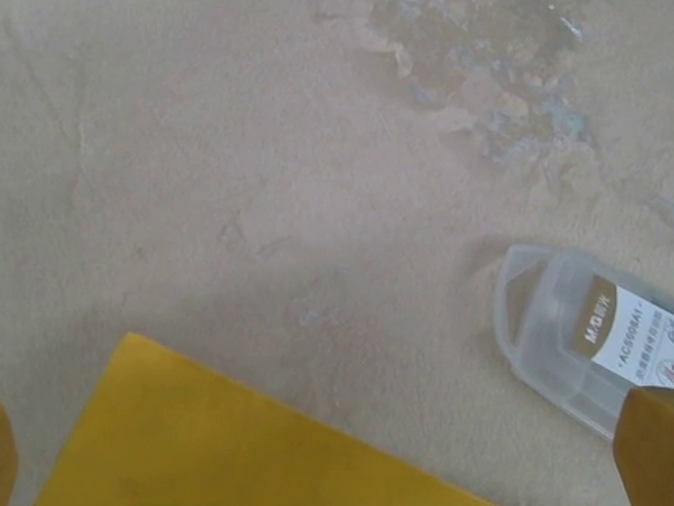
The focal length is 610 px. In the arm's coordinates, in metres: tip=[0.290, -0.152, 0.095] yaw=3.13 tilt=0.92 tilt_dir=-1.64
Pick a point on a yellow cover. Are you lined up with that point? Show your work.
Yellow cover: pixel (186, 473)
Spot straight below the gripper: (290, 447)
Offset right in the picture ≈ -0.024 m
Offset up in the picture ≈ -0.006 m
Picture right, in the arm's axes = (cos(yaw), sin(yaw)) = (cos(3.13), sin(3.13)) = (-1.000, 0.012)
Picture up, in the arm's axes = (-sin(yaw), cos(yaw)) = (-0.012, -1.000)
Move = offset right × picture right + offset up × picture up = -0.024 × (-1.000, 0.012) + (-0.006) × (-0.012, -1.000) = (0.024, 0.006) m
Target = tip + move = (0.290, -0.152) + (0.024, 0.006) = (0.314, -0.146) m
Length of the move = √(0.024² + 0.006²) = 0.025 m
Lined up (within 0.02 m)? 0.025 ≥ 0.02, so no
